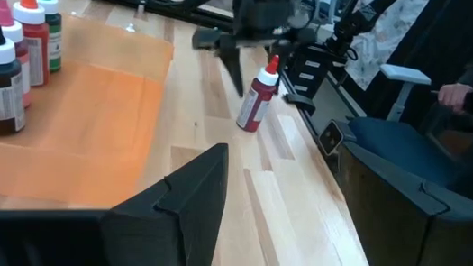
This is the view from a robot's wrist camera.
1. On screen, must the red-labelled bottle located at (262, 88) move down or up to reach the orange-tipped bottle located at (28, 10)?
up
2. Does the orange-tipped bottle located at (28, 10) need moving right or left to be centred horizontally in the frame?
right
3. in this photo, which way does the red-labelled bottle located at (262, 88) have to slide to end up at the orange-tipped bottle located at (28, 10): right or left?
left
